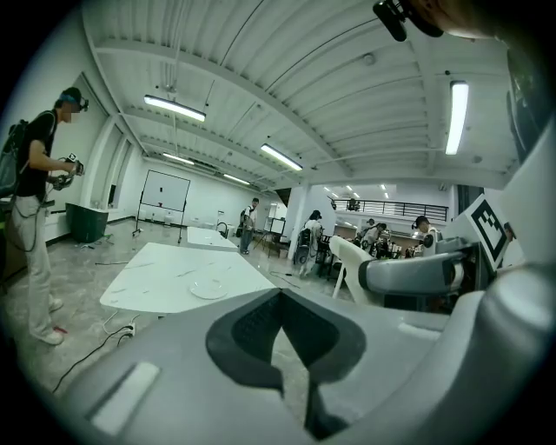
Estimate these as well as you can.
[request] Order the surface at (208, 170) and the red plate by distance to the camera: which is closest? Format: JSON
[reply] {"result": null}
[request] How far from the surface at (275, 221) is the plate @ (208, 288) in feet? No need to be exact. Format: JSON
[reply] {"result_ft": 11}
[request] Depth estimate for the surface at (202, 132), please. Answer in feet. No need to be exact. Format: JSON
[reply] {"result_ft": 8}
